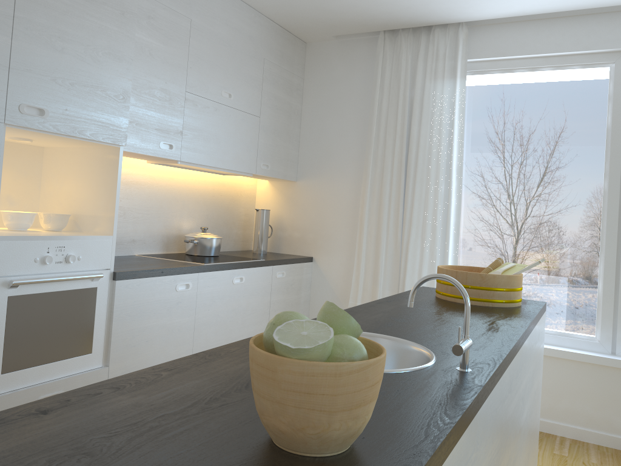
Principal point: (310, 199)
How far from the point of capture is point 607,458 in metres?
3.11

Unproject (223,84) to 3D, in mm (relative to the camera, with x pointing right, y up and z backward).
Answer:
(-569, 748, -3511)

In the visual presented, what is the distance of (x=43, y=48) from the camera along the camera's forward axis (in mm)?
2162

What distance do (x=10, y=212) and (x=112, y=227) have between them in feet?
1.42

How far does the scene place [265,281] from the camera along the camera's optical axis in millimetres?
3698

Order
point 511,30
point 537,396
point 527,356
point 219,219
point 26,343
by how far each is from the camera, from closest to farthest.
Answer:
point 527,356 → point 26,343 → point 537,396 → point 511,30 → point 219,219

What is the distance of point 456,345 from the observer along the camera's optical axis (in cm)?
118

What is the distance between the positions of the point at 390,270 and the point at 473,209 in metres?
0.73

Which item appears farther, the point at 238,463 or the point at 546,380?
the point at 546,380

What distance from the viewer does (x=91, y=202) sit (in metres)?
2.62

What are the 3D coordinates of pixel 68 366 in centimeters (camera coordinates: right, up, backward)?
(-106, -74, -236)

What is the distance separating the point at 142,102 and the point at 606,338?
313 cm

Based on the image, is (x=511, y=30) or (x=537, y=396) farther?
(x=511, y=30)

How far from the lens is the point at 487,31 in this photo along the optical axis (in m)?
3.76

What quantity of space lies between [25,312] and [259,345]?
1718 mm

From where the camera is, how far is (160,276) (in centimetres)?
280

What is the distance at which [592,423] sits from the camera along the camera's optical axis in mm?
3323

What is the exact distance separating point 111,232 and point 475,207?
8.13 feet

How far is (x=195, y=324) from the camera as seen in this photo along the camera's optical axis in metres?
3.07

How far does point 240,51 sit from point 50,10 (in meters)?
1.60

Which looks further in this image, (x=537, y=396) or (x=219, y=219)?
(x=219, y=219)

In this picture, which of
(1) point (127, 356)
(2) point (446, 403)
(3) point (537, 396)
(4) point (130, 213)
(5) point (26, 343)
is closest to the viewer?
(2) point (446, 403)

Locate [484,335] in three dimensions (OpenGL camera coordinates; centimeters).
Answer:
(54, -42, -166)
